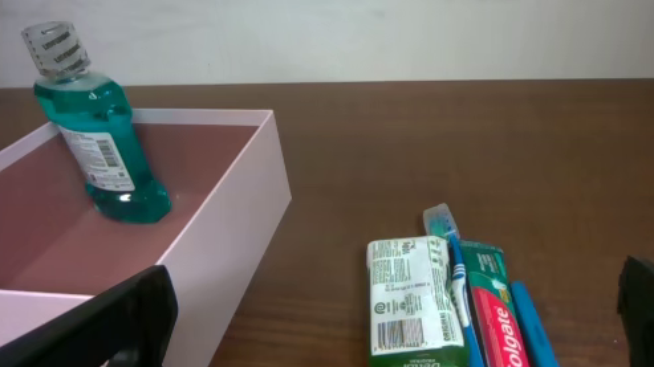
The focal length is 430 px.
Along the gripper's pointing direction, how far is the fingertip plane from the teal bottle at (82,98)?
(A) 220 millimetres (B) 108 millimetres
A
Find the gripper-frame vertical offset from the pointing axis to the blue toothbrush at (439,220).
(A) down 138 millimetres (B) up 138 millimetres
A
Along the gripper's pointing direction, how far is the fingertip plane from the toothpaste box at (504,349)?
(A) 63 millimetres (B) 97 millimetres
B
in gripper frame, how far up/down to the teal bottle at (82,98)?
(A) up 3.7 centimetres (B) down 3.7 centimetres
B
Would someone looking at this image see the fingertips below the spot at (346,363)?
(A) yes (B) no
B
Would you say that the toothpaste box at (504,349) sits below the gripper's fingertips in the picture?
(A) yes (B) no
A
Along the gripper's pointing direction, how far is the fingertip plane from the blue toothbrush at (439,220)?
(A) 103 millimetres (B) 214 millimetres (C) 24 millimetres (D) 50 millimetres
B
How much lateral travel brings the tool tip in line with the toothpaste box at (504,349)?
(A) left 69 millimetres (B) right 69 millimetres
B
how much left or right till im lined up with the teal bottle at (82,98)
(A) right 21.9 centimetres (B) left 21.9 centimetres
B
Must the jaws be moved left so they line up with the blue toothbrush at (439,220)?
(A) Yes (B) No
B
